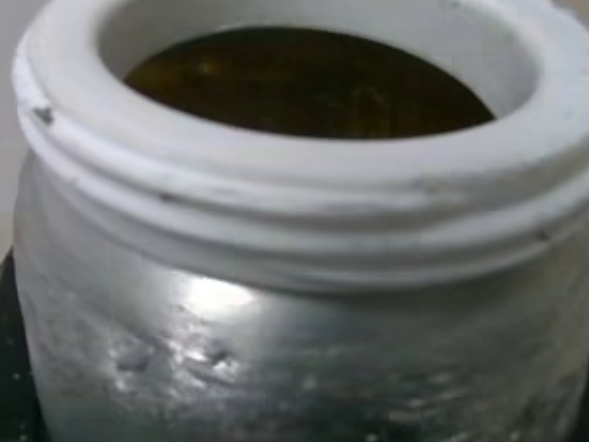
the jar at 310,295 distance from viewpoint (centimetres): 5.3
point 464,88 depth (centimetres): 6.7
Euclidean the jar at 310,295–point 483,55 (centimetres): 2.6
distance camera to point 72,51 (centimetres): 5.6
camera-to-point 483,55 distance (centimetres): 6.5
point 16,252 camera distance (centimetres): 6.1
